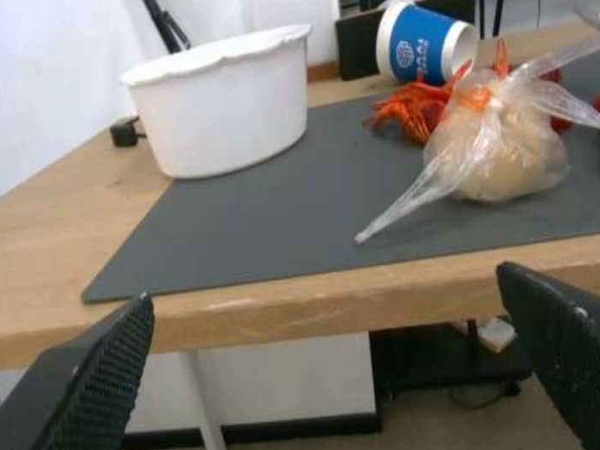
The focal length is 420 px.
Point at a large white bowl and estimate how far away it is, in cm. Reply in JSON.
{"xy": [224, 101], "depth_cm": 41.2}
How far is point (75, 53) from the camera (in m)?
0.86
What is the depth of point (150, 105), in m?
0.43
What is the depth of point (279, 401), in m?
1.15
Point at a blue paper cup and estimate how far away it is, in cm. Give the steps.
Pixel: (424, 42)
Edges: (377, 34), (475, 60)
Size in the image = sqrt((475 - 377)^2 + (60 - 34)^2) = 101 px
Actual size ≈ 13.3 cm
Distance = focal length * actual size / size in the image = 420 * 13.3 / 101 = 55.3 cm
